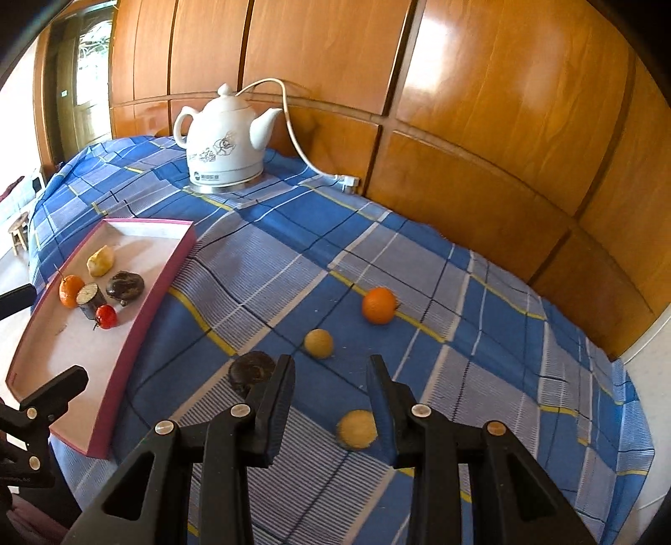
| the cut fruit @ (357, 428) depth | 0.181 metres |
| true width of the tan ball | 0.029 metres |
| depth to the dark brown fruit @ (250, 371) | 0.197 metres |
| the white ceramic kettle range from camera | 0.343 metres |
| the tan ball distance from viewpoint | 0.233 metres |
